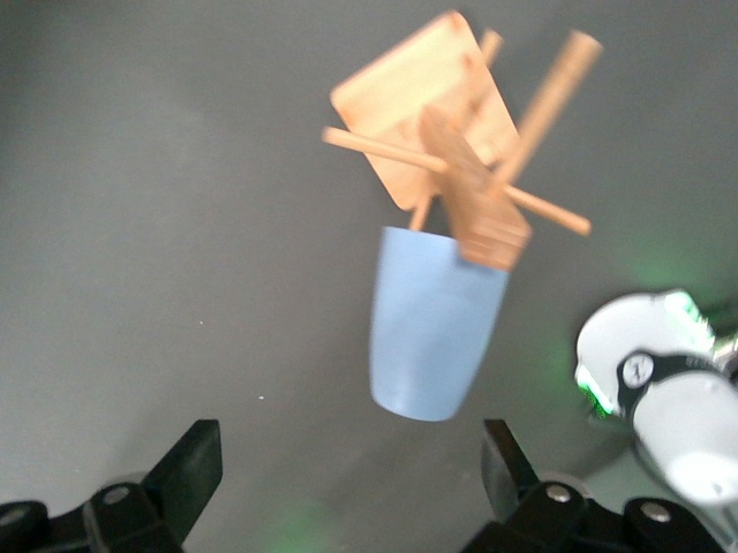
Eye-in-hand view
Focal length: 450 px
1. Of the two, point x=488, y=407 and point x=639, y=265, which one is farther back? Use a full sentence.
From the camera's viewpoint, the farther of point x=488, y=407 and point x=639, y=265 is point x=488, y=407.
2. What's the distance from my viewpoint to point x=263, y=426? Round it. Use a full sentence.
The z-distance from the camera to point x=263, y=426 is 75 centimetres.
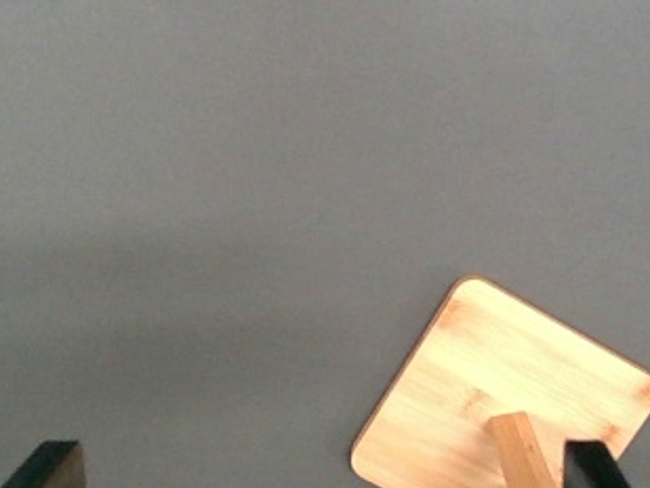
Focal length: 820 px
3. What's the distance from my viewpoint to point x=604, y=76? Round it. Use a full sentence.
The z-distance from the camera to point x=604, y=76 is 52 centimetres.
